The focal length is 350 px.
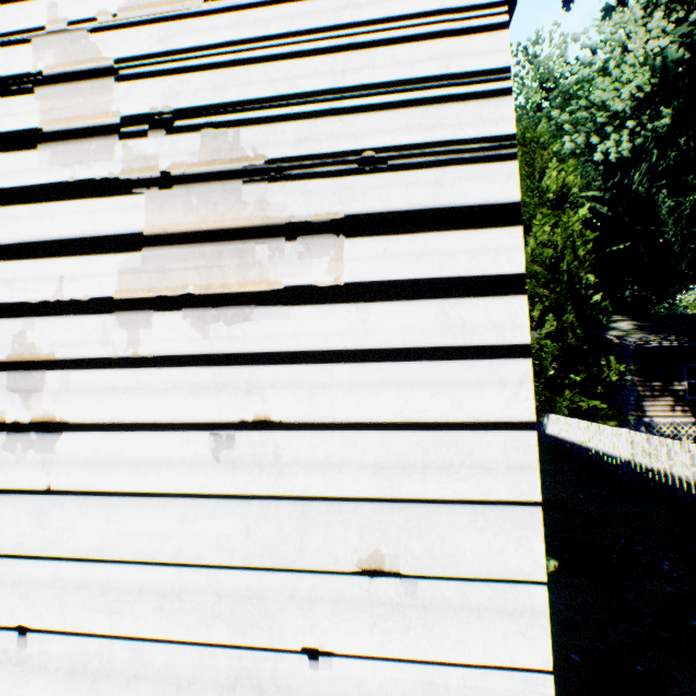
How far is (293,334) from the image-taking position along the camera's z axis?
1211mm

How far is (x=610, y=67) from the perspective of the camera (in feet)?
41.2

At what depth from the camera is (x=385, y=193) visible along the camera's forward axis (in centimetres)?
122

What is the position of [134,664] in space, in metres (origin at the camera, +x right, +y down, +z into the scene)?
(-0.72, 1.07, 1.18)

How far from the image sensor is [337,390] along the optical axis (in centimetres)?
117

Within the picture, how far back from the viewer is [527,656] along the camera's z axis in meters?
1.03

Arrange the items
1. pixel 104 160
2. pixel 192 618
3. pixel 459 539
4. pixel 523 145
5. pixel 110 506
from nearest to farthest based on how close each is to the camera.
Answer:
pixel 459 539 → pixel 192 618 → pixel 110 506 → pixel 104 160 → pixel 523 145

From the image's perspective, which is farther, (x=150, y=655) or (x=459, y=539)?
(x=150, y=655)

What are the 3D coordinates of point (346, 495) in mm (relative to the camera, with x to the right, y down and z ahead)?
(-3, 480, 1137)

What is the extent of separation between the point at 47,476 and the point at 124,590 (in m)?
0.50

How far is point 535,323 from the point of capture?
1697cm

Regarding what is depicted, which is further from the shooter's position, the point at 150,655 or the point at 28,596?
the point at 28,596

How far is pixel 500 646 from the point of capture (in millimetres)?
1039

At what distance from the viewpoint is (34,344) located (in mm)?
1343

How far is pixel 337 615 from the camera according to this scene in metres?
1.10

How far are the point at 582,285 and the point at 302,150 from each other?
17744 millimetres

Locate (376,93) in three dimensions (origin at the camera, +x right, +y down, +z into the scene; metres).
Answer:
(0.10, -0.91, 1.26)

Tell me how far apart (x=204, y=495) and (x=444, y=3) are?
193cm

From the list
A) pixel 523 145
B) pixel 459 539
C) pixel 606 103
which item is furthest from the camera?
pixel 523 145

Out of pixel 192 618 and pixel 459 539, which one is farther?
pixel 192 618

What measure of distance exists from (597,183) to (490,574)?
36971 millimetres

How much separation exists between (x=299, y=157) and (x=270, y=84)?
0.32 meters

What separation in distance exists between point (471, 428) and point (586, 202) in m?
38.2
